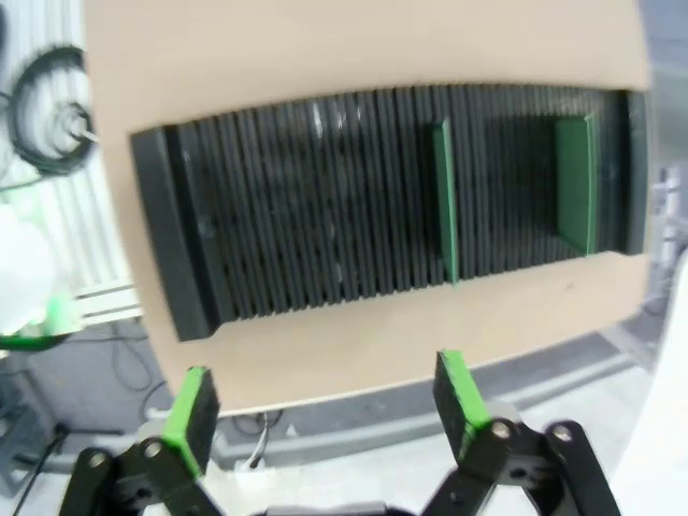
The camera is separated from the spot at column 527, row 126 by 31cm.
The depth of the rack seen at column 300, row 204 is 31cm.
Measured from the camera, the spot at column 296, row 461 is 149cm away.
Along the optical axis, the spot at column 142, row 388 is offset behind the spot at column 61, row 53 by 101cm.
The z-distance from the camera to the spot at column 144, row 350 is 132cm.
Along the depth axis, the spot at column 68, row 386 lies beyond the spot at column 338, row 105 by 103cm.
